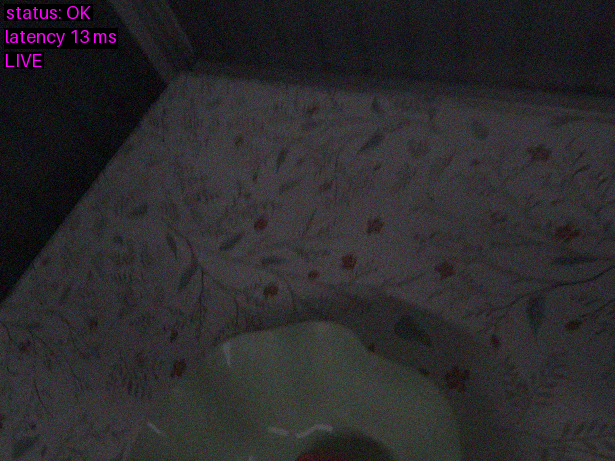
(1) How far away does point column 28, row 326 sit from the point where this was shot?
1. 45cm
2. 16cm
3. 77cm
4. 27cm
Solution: 1. 45cm
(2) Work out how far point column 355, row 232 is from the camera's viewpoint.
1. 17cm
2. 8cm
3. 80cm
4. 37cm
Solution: 4. 37cm
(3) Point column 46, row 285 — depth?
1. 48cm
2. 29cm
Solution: 1. 48cm
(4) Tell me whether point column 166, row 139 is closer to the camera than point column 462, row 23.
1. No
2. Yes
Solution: 1. No
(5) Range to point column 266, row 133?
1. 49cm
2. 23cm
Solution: 1. 49cm
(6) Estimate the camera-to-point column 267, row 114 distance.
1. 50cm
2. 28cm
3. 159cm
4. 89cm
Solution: 1. 50cm
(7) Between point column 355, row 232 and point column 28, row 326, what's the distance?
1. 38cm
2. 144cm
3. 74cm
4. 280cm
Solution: 1. 38cm
